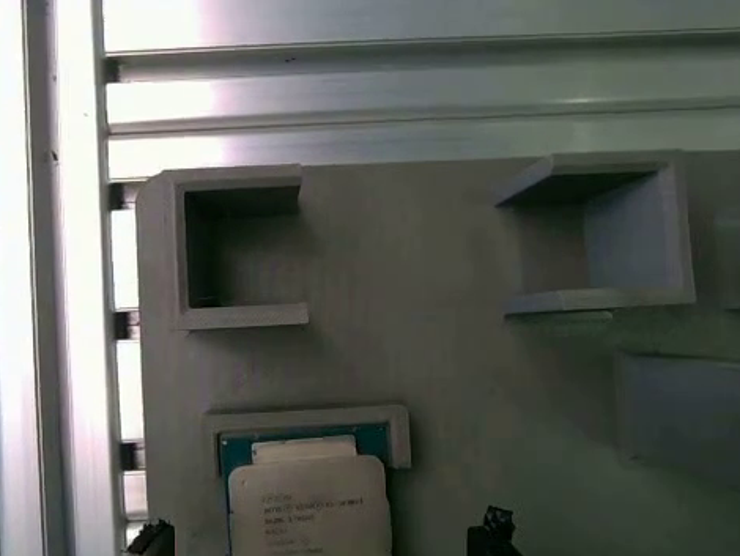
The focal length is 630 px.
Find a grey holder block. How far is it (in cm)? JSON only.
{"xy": [605, 240], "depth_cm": 17.7}
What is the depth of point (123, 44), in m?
0.195
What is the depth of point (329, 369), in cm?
18.6
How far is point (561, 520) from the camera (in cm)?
18.5
